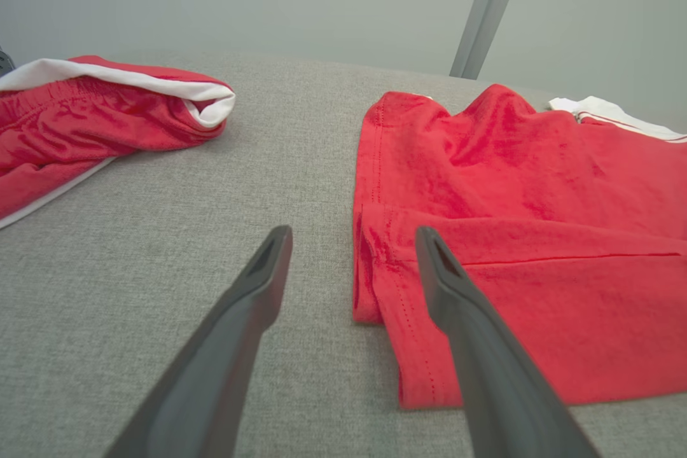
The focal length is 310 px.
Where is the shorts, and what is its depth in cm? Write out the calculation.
Pixel: (63, 120)
Endpoints: (38, 60), (88, 176)
Apparent size = sqrt((88 - 38)**2 + (176 - 60)**2) = 126 px
Real size ~ 7.4 cm
Distance from the camera = focal length * real size / apparent size = 310 * 7.4 / 126 = 18.2 cm
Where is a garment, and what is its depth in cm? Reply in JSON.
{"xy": [542, 223], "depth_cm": 17.0}
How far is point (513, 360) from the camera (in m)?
0.061
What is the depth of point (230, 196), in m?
0.191
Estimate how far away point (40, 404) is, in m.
0.114
